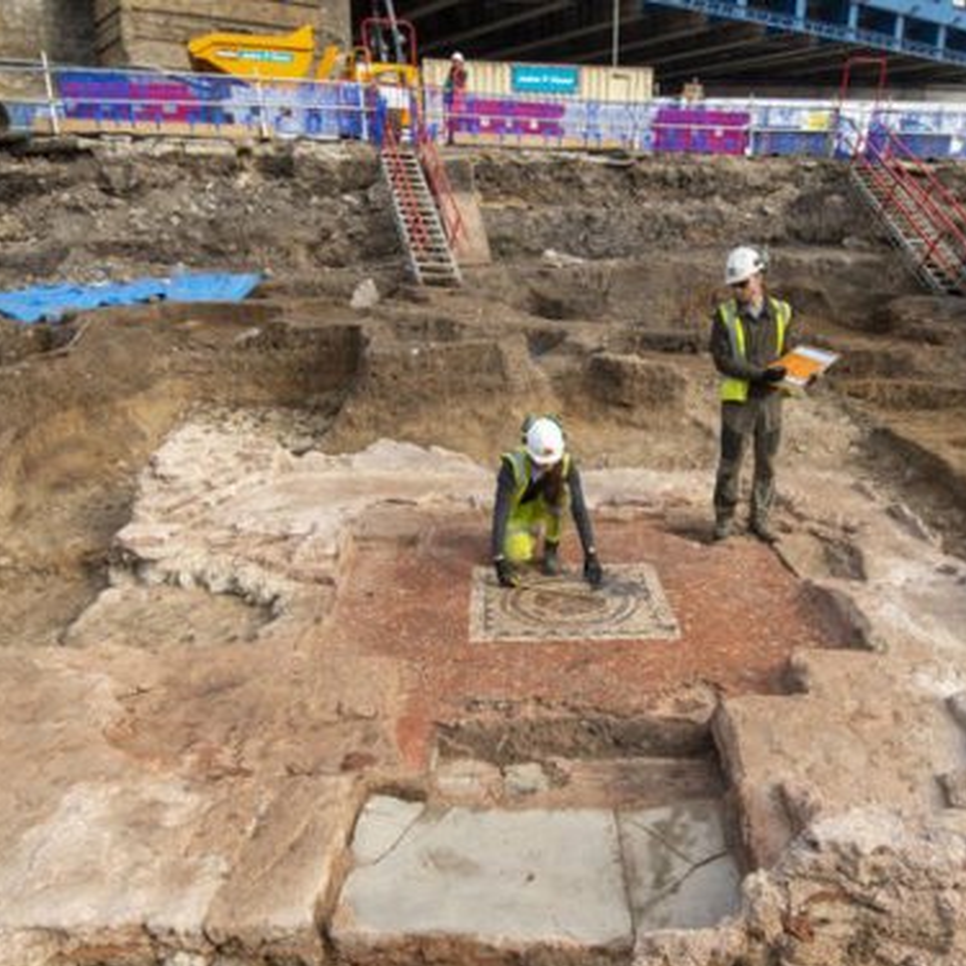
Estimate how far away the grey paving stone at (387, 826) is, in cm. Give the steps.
Opposite edges: (410, 800), (356, 863)
Actual span ≈ 31.1 cm
Apparent span = sqrt((410 - 356)^2 + (863 - 800)^2) = 83 px
Focal length ≈ 960 px
Distance = focal length * actual span / apparent span = 960 * 31.1 / 83 = 359.7 cm
